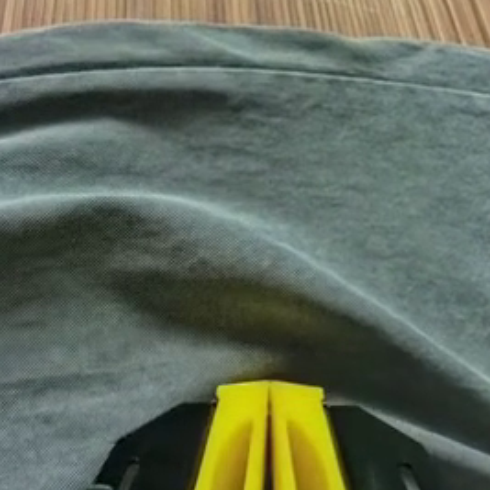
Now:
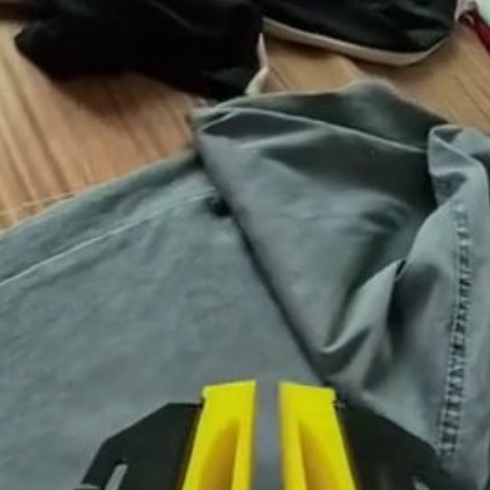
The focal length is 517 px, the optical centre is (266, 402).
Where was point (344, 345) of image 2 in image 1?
out of view
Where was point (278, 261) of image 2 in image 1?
out of view
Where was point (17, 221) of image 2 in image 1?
[447, 41]
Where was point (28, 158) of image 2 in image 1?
out of view
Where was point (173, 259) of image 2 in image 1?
out of view
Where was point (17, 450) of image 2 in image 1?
[422, 255]
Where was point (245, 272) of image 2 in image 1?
out of view
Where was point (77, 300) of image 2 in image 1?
out of view
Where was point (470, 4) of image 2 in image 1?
out of view
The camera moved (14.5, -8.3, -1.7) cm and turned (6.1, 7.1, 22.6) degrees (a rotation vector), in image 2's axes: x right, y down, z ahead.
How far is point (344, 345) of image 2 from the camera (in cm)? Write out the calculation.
Same point in image 1: out of view, so can't triangulate
Depth by eye ~ 32.2 cm
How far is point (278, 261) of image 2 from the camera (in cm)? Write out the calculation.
Same point in image 1: out of view, so can't triangulate
Depth by eye ~ 33.0 cm
